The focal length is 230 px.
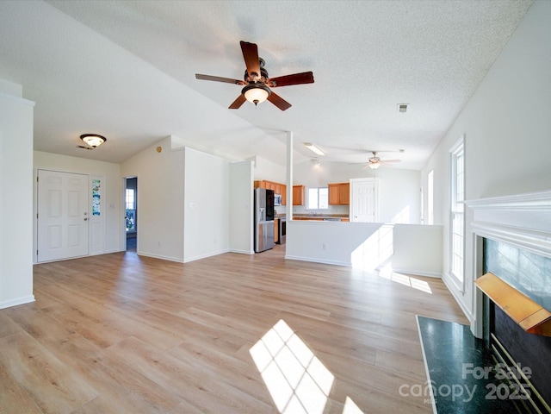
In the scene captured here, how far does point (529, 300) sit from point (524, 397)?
629 millimetres

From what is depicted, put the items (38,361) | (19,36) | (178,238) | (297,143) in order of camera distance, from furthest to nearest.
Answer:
1. (297,143)
2. (178,238)
3. (19,36)
4. (38,361)

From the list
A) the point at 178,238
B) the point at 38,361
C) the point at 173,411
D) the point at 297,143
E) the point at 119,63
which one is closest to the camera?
the point at 173,411

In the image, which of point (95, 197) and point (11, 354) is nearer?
point (11, 354)

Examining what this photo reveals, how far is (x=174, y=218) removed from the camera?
5195 millimetres

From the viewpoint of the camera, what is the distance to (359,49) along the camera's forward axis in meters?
2.14

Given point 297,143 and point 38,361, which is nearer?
point 38,361

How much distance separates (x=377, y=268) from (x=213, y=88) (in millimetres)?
4397

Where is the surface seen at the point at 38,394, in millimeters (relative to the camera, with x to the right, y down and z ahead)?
(-1557, 1229, 1484)

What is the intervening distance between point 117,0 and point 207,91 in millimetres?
1739

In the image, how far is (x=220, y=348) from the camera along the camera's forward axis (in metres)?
1.97

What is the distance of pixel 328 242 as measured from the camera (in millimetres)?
4969

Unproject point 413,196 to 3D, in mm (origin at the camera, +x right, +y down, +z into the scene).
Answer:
(4605, -359, 7535)

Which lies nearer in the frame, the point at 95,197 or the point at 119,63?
the point at 119,63

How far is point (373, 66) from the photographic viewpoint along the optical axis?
7.71 ft

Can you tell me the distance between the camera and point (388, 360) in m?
1.80

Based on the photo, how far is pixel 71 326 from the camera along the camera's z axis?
2.32 meters

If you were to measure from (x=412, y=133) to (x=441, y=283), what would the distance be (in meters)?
2.56

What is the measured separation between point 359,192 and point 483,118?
5868mm

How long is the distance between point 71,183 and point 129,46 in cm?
448

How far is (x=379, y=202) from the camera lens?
25.5 feet

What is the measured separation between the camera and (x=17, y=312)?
2.63 metres

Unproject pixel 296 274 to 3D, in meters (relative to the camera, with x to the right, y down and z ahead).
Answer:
(0.39, 1.24, 4.15)
